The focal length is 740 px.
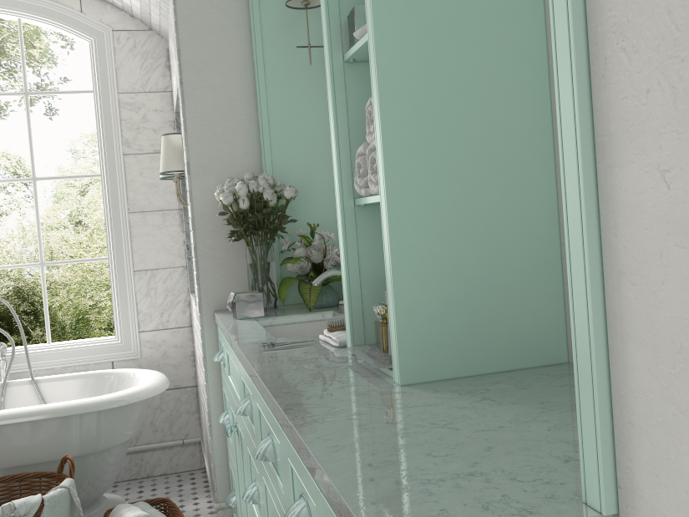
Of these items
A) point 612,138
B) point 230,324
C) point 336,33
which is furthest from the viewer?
point 230,324

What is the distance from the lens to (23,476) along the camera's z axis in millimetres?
3452

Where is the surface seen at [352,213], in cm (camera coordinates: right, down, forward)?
(2, -13, 214)

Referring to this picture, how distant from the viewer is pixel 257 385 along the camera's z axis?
6.59 ft

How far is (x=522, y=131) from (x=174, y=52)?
259 centimetres

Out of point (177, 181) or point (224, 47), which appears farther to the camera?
point (177, 181)

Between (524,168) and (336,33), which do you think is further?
(336,33)

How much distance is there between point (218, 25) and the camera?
11.7 feet

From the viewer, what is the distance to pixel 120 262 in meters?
4.64

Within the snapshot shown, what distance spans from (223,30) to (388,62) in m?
2.09

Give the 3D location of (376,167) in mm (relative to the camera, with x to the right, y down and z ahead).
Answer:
(81, -233, 1888)

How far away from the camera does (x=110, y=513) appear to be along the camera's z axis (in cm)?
337

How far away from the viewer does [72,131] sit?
9.34 metres

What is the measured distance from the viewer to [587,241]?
36.0 inches

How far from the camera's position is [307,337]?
2.57 metres

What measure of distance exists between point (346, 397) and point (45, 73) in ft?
29.0

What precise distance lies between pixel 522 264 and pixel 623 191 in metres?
0.94

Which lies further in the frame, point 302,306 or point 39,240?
point 39,240

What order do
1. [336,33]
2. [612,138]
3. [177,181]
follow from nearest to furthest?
[612,138] < [336,33] < [177,181]

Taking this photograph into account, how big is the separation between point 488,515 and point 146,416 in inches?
160

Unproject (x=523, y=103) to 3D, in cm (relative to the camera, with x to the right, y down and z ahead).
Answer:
(43, -37, 178)

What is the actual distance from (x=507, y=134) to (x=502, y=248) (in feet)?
0.90

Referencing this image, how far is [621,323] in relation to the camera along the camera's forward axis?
89 centimetres
